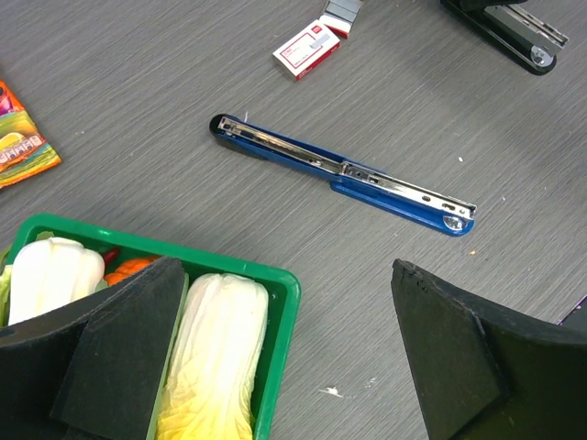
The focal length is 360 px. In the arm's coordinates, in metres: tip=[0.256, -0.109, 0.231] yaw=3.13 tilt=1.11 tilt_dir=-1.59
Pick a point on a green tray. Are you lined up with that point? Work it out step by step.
Green tray: pixel (284, 289)
Where the gripper would land if lowered straight down: (286, 286)
Gap right in the image ≈ -0.002 m
Gap up in the image ≈ -0.002 m
Image right, in the arm's axes = (cos(yaw), sin(yaw)) = (cos(3.13), sin(3.13)) = (-1.000, 0.012)
Image up, in the arm's axes = (-sin(yaw), cos(yaw)) = (-0.012, -1.000)
Move = gap right × image right + gap up × image up = -0.002 × (-1.000, 0.012) + (-0.002) × (-0.012, -1.000) = (0.002, 0.002) m
Target = tip + move = (0.256, -0.109) + (0.002, 0.002) = (0.258, -0.107) m
Distance to move = √(0.002² + 0.002²) = 0.003 m
Lined up (within 0.02 m)? 0.003 < 0.02, so yes
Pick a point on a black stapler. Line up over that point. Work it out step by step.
Black stapler: pixel (526, 38)
Where the gripper would land if lowered straight down: (286, 286)
Gap right in the image ≈ 0.271 m
Gap up in the image ≈ 0.276 m
Image right, in the arm's axes = (cos(yaw), sin(yaw)) = (cos(3.13), sin(3.13)) = (-1.000, 0.012)
Image up, in the arm's axes = (-sin(yaw), cos(yaw)) = (-0.012, -1.000)
Move = gap right × image right + gap up × image up = 0.271 × (-1.000, 0.012) + 0.276 × (-0.012, -1.000) = (-0.274, -0.273) m
Target = tip + move = (0.256, -0.109) + (-0.274, -0.273) = (-0.018, -0.382) m
Distance to move = √((-0.274)² + (-0.273)²) = 0.387 m
Lined up before the move (within 0.02 m)? 0.387 ≥ 0.02, so no
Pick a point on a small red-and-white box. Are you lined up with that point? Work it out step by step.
Small red-and-white box: pixel (315, 43)
Where the gripper would land if lowered straight down: (286, 286)
Gap right in the image ≈ 0.031 m
Gap up in the image ≈ 0.269 m
Image right, in the arm's axes = (cos(yaw), sin(yaw)) = (cos(3.13), sin(3.13)) = (-1.000, 0.012)
Image up, in the arm's axes = (-sin(yaw), cos(yaw)) = (-0.012, -1.000)
Move = gap right × image right + gap up × image up = 0.031 × (-1.000, 0.012) + 0.269 × (-0.012, -1.000) = (-0.034, -0.269) m
Target = tip + move = (0.256, -0.109) + (-0.034, -0.269) = (0.222, -0.378) m
Distance to move = √((-0.034)² + (-0.269)²) = 0.271 m
Lined up (within 0.02 m)? 0.271 ≥ 0.02, so no
